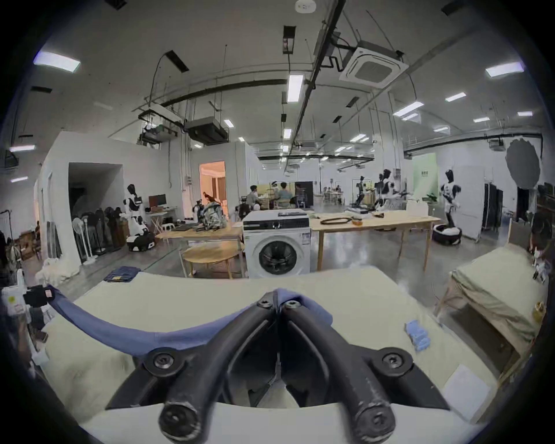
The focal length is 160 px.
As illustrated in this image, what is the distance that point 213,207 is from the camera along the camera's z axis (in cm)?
164.6

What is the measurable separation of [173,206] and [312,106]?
7.735 meters

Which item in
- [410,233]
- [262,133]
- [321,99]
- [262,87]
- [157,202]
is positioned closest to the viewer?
[410,233]

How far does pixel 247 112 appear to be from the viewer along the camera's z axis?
23.161 feet

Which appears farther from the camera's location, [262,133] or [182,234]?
[262,133]

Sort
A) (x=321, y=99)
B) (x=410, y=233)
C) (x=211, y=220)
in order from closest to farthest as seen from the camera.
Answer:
(x=211, y=220) < (x=410, y=233) < (x=321, y=99)

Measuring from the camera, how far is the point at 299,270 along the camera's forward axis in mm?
1507

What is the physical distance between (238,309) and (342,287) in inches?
21.91

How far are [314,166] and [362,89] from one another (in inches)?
177.24

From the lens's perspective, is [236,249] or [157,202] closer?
[236,249]

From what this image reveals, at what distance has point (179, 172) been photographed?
208.42 inches

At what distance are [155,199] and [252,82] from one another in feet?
14.836

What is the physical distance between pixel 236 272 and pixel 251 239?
98.2 centimetres

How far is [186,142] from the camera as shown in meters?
5.392

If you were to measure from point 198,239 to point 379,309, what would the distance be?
5.036ft

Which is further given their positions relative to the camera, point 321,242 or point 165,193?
point 165,193

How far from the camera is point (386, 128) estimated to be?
491.2cm

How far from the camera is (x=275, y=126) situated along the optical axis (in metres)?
8.220

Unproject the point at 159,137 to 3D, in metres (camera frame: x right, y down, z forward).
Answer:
(-4.186, -3.013, 4.366)

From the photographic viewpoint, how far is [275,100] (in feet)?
20.292

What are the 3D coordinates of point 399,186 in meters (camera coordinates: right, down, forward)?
(4.792, -1.405, 5.222)

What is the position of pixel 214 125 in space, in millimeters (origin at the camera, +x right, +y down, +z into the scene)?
(-2058, -3119, 4496)

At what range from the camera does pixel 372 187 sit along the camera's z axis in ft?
19.777
